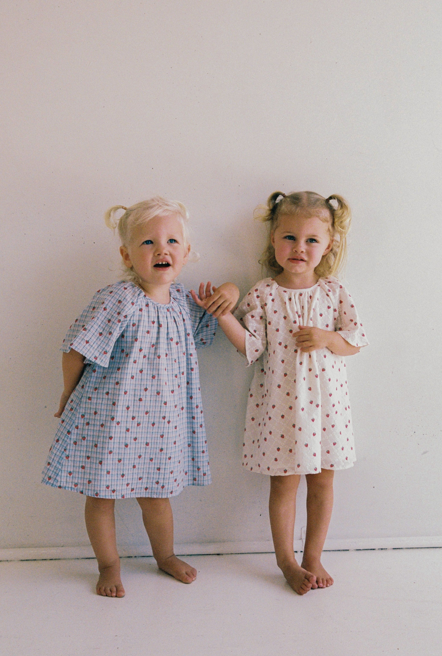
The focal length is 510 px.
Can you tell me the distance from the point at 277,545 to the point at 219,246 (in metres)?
0.80

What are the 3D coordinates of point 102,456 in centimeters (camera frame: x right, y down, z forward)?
(-28, 30, 120)

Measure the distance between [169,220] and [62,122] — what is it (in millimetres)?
408

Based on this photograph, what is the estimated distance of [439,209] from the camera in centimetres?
143

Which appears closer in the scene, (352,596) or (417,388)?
(352,596)

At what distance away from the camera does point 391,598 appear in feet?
3.95

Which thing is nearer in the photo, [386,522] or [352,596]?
[352,596]

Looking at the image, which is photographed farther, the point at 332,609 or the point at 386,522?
the point at 386,522

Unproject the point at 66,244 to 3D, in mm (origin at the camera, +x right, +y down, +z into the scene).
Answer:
(-412, -223, 1357)

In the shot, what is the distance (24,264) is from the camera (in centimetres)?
136

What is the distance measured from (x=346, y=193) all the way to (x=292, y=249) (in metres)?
0.26

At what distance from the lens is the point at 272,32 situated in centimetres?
134

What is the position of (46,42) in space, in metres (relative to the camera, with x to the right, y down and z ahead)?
(-0.45, -0.73, 1.31)

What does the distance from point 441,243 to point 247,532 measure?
99cm

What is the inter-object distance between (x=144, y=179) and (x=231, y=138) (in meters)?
0.26

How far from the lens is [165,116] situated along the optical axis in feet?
4.40

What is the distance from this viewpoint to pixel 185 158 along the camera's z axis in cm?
135

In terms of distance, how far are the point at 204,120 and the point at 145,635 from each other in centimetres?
124

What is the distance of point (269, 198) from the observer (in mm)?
1334

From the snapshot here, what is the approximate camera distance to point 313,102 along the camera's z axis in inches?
53.9

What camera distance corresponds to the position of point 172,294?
4.35ft
